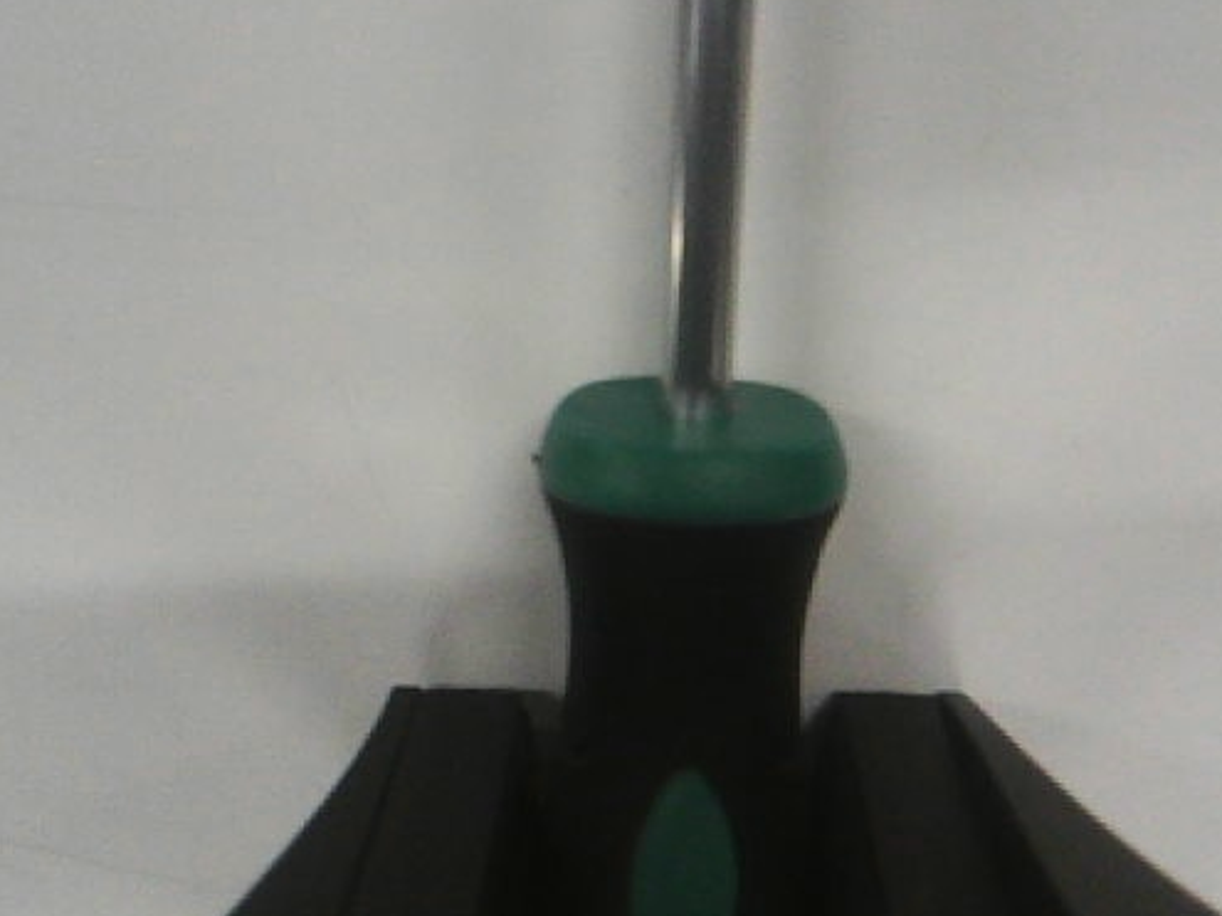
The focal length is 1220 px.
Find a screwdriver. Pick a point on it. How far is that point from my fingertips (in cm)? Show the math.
Where the fingertips would meet: pixel (688, 764), depth ≈ 12.0 cm
Screwdriver: pixel (694, 485), depth ≈ 9.0 cm
Ahead = object depth - fingertip depth = 9.0 - 12.0 = -3.0 cm
Right of the fingertips ≈ 0.0 cm
Down from the fingertips ≈ -2.8 cm
Straight-line distance = √(ahead² + right² + down²) = √((-3.0)² + 0.0² + (-2.8)²) = 4.1 cm
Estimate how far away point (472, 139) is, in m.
0.115
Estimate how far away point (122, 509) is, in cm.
12.9
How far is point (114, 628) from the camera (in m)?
0.126
